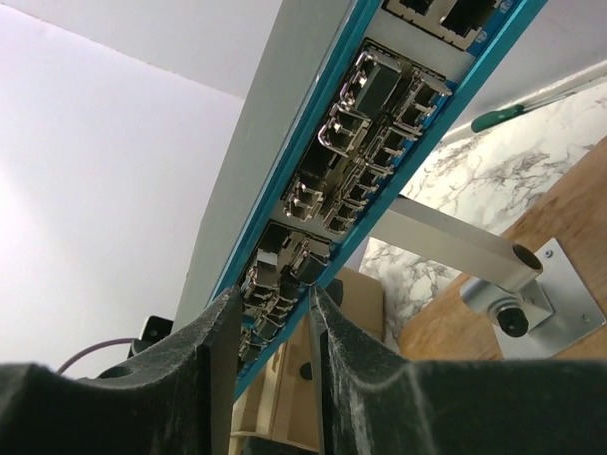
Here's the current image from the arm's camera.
[request] how far forward along the gripper's axis is the metal stand at (541,315) relative to the finger tips
Give it in cm.
[reply] 8.8 cm
[request] The metal stand at (541,315): left or right of the hand?
[reply] right
